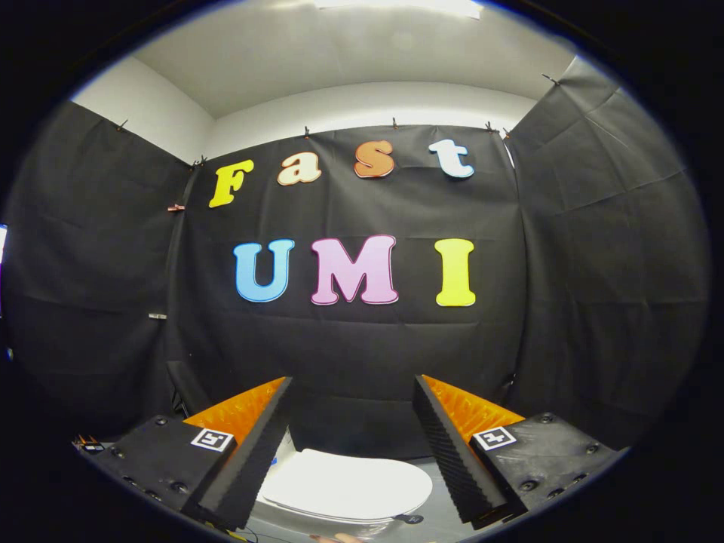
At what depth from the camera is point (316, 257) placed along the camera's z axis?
102.9 centimetres

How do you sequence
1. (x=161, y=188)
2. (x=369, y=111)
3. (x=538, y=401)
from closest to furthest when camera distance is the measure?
(x=538, y=401)
(x=161, y=188)
(x=369, y=111)

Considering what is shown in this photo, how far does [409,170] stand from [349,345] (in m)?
0.93

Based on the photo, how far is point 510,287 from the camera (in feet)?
2.86

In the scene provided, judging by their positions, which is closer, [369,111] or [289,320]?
[289,320]

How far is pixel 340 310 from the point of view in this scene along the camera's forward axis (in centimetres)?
97.6

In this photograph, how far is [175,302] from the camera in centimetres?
107.4

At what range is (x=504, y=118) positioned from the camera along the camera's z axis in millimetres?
1087

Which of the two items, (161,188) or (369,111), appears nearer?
(161,188)

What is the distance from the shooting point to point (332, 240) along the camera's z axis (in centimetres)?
103.0

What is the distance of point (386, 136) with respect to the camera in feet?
3.57

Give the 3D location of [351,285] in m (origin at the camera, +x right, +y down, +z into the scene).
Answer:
(-0.044, 0.065, 0.986)

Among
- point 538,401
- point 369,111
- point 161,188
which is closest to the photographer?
point 538,401

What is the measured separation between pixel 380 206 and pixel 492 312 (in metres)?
0.70

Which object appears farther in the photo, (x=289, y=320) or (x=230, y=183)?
(x=230, y=183)

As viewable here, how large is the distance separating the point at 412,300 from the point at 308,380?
0.61 meters

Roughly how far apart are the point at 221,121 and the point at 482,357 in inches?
111.10

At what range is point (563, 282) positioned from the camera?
26.37 inches

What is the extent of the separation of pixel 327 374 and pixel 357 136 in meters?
1.36

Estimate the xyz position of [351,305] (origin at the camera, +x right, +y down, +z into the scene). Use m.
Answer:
(-0.041, 0.158, 0.972)

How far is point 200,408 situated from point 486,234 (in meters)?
1.89

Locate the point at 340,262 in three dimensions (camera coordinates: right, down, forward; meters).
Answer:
(-0.089, -0.041, 1.009)

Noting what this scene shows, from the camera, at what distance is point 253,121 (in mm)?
1434
